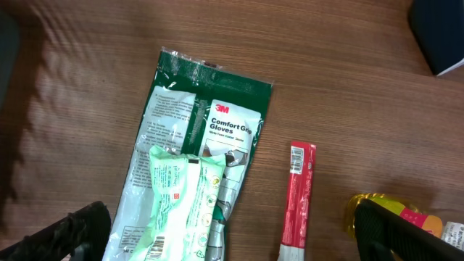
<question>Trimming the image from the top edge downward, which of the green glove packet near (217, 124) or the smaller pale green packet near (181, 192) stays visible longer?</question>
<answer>the smaller pale green packet</answer>
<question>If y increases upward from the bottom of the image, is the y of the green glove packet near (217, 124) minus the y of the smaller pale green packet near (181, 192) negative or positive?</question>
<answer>positive</answer>
